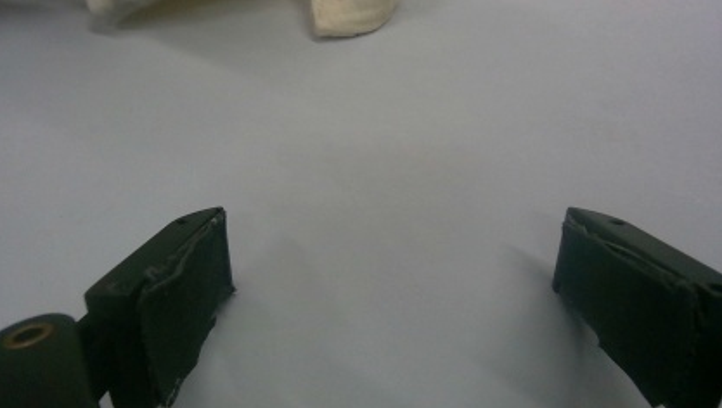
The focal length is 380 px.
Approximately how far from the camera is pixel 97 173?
0.452ft

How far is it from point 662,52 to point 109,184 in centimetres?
24.2

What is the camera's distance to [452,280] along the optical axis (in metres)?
0.115

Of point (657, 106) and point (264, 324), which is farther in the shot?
point (657, 106)

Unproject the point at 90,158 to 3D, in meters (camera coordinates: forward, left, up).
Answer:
(0.142, 0.103, 0.018)

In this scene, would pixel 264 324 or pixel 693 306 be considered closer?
pixel 693 306

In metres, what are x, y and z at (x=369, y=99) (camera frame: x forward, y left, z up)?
(0.160, -0.004, 0.044)

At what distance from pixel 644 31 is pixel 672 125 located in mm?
64

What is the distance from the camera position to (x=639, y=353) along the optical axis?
0.064 metres

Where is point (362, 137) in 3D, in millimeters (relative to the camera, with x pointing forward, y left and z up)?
(148, -1, 26)

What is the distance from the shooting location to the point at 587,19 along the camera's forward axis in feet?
0.615

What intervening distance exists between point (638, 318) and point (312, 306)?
0.077 meters

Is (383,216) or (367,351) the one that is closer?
(367,351)

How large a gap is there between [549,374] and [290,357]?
0.070 m

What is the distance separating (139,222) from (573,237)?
5.07 inches

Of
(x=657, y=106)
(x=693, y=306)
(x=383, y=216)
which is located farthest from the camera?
(x=657, y=106)

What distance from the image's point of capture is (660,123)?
150mm

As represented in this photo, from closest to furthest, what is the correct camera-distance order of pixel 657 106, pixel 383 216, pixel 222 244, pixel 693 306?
pixel 693 306, pixel 222 244, pixel 383 216, pixel 657 106

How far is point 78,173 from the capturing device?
13.8cm

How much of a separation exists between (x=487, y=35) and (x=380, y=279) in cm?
13.6

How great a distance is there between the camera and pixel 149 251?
0.238 ft

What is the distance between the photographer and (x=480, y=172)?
0.452 ft

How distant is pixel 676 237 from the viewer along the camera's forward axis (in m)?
0.118
